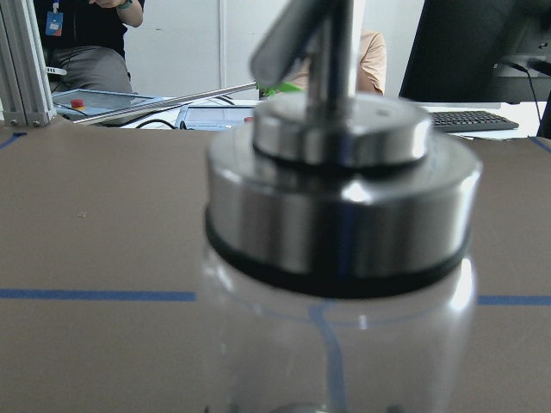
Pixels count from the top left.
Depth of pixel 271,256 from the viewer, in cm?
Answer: 28.4 centimeters
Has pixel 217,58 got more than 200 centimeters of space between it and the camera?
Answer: yes
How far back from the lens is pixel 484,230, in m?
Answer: 0.398 meters
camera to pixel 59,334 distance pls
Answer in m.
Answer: 0.251 meters
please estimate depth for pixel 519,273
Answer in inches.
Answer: 13.2 inches
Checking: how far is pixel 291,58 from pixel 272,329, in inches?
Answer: 7.1 inches
